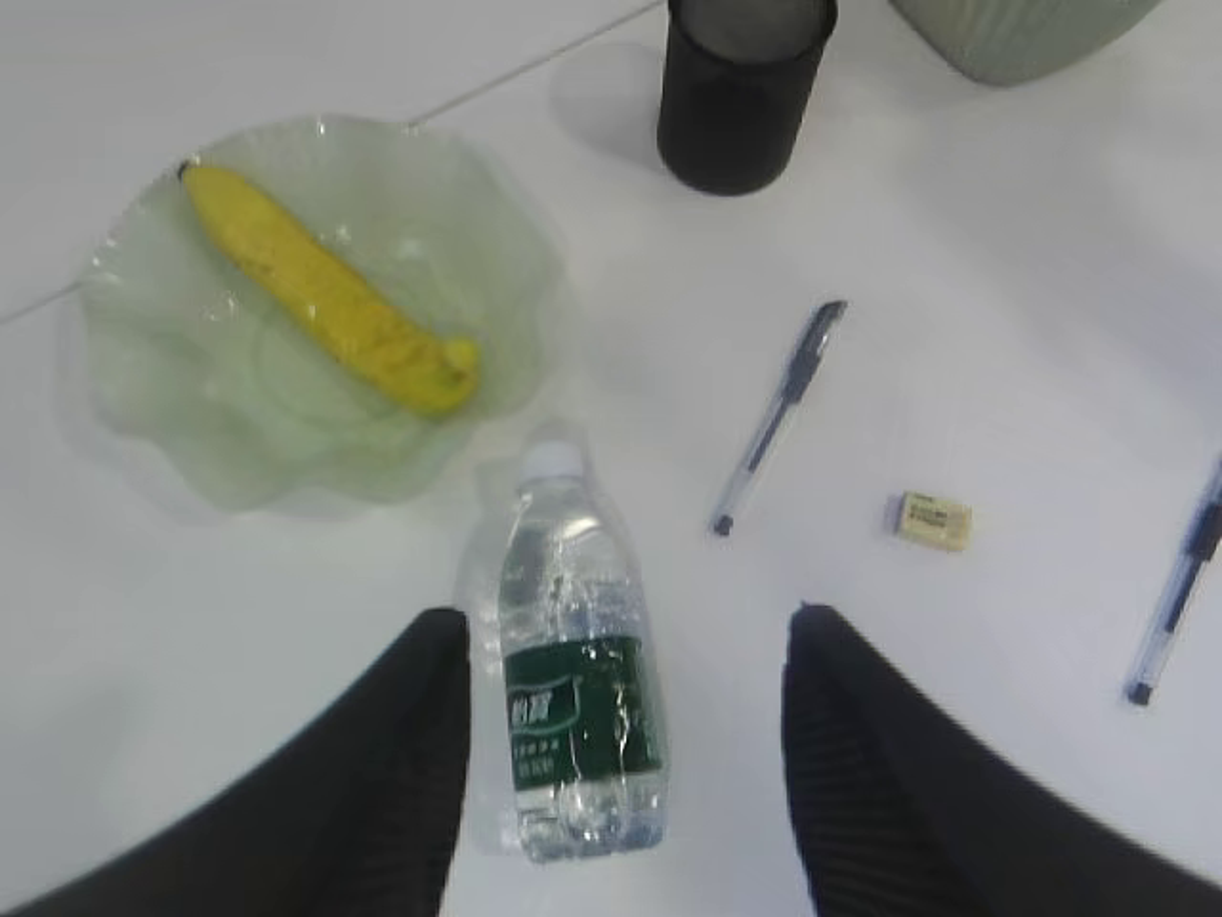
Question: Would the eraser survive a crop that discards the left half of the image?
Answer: yes

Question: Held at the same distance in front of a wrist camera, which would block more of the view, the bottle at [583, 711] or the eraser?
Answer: the bottle

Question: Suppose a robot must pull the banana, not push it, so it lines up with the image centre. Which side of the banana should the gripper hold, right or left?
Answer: right

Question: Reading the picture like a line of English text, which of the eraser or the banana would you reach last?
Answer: the eraser

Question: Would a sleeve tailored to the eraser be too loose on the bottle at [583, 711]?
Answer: no

